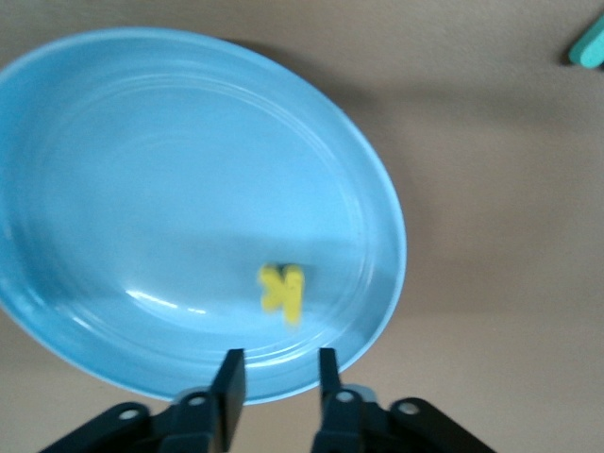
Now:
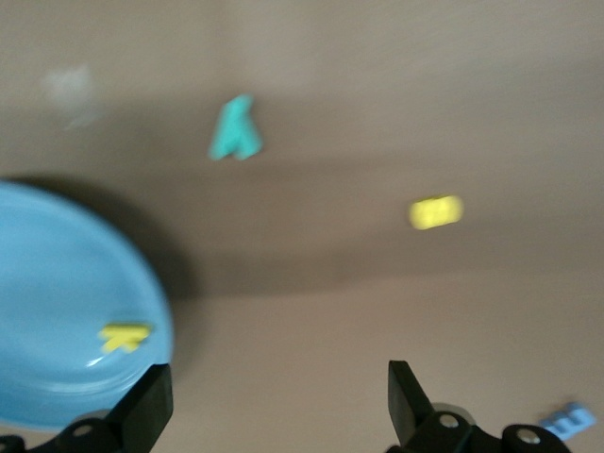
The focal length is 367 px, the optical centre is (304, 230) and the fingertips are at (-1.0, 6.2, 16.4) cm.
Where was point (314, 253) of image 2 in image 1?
out of view
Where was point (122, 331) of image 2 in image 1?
[281, 283]
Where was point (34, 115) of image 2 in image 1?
out of view
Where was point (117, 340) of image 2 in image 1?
[276, 295]
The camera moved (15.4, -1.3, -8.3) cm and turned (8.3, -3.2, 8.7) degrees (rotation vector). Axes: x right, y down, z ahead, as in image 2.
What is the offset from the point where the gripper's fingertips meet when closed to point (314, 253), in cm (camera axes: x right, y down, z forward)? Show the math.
Same point in image 1: out of view, so can't triangulate
Depth ≈ 25.0 cm
Right of the camera = (x - centre x) · depth / focal length = (314 - 304) · 25.0 / 367 = 0.7 cm
Down from the camera = (y - centre y) · depth / focal length = (253 - 230) · 25.0 / 367 = 1.6 cm
Offset = (right, down, depth) - fingertips = (0.7, 1.6, 25.0) - (-1.0, 6.2, 16.4) = (1.7, -4.6, 8.6) cm
Is that point where the fingertips would close? no
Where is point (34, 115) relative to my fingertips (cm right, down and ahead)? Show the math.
Same point in image 1: out of view, so can't triangulate
Depth ≈ 21.7 cm
Right of the camera ≈ -16.2 cm
Down from the camera ≈ -6.9 cm
Offset = (right, down, depth) - fingertips = (-16.2, -6.9, 21.7) - (-1.0, 6.2, 16.4) = (-15.2, -13.1, 5.3) cm
Is that point where the fingertips would close? no
